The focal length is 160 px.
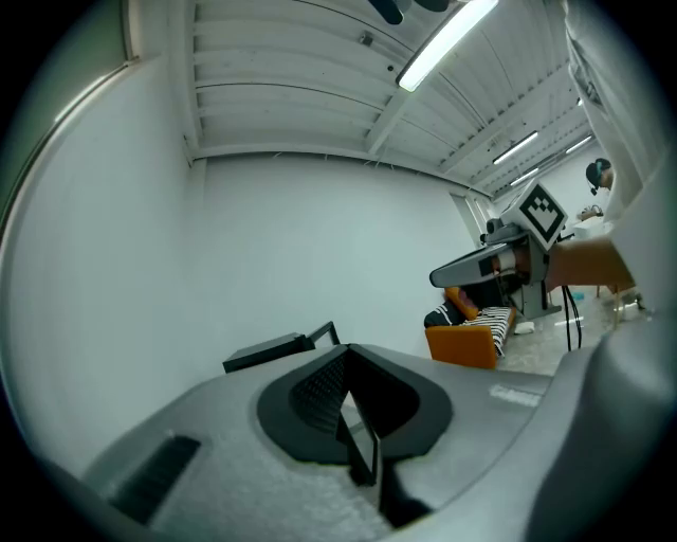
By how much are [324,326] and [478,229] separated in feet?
15.677

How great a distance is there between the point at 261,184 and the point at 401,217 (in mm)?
1563

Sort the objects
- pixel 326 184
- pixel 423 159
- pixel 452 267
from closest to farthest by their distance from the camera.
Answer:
pixel 452 267, pixel 326 184, pixel 423 159

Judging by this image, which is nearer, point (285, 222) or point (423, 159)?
point (285, 222)

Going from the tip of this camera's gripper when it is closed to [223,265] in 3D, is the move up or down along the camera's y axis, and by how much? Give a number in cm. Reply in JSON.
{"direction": "up", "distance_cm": 8.5}

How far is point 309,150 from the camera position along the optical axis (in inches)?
54.88

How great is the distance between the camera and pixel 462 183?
10.122 ft

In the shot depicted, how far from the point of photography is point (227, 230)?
102.1 cm

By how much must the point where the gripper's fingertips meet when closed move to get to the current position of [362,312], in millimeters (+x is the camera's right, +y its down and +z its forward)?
(172, 299, 1162)

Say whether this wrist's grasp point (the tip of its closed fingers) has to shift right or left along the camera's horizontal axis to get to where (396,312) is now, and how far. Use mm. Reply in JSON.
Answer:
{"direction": "right", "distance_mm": 512}

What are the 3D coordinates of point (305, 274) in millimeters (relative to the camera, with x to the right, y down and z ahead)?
(-261, 37, 1169)

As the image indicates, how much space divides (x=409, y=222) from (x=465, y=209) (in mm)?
2981

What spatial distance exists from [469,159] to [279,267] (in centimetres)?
404.2

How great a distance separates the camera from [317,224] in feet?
4.384

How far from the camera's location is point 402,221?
1817 mm

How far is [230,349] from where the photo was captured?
0.820 m

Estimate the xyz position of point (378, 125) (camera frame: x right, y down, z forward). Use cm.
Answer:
(42.2, -161.1, 139.5)

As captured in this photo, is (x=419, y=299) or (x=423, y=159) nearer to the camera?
(x=419, y=299)

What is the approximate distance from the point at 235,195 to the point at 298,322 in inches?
44.81

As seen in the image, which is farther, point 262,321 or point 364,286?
point 364,286

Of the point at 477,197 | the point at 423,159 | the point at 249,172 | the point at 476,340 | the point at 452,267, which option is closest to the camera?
the point at 452,267

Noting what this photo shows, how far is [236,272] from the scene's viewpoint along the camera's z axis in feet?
3.198

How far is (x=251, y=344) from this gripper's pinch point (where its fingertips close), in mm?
1050

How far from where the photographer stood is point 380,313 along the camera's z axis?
4.396ft

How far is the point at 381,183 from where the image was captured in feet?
6.164

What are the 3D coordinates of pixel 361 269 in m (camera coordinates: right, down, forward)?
(0.184, -0.003, 1.384)

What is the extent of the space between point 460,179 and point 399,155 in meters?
2.360
